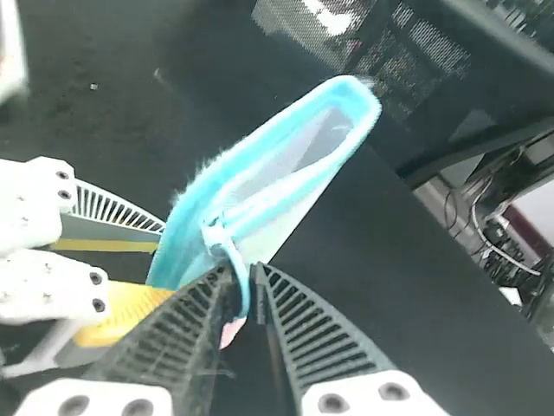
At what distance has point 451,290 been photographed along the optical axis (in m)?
0.41

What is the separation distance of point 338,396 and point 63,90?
1.235ft

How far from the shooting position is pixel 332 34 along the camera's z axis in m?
0.48

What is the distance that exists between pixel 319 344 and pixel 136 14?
441mm

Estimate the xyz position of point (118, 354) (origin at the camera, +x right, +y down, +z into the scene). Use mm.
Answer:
(-36, 32, 85)

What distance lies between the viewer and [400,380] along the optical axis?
8.0cm

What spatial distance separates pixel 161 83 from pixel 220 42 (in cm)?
9.7

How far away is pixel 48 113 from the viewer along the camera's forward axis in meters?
0.34

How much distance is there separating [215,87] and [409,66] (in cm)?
21.9

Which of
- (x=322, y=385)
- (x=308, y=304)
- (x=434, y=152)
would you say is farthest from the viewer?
(x=434, y=152)

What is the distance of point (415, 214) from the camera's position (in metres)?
0.44

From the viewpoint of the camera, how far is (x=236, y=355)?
31.0 centimetres

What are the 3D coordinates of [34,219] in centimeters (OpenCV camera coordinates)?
(-9.3, 0.4, 14.5)

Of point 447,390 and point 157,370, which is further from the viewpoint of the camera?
point 447,390

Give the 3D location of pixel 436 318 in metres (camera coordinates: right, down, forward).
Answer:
(0.151, 0.109, 0.389)

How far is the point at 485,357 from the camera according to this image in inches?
15.30

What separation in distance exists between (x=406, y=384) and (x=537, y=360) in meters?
0.43

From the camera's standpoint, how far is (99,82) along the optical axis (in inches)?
14.56

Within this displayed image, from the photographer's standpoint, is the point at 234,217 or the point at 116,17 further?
the point at 116,17

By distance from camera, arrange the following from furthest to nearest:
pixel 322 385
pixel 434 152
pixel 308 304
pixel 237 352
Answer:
1. pixel 434 152
2. pixel 237 352
3. pixel 308 304
4. pixel 322 385

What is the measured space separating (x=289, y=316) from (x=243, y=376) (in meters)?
0.23

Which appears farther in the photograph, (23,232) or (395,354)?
(395,354)

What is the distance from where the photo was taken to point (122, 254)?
313 mm
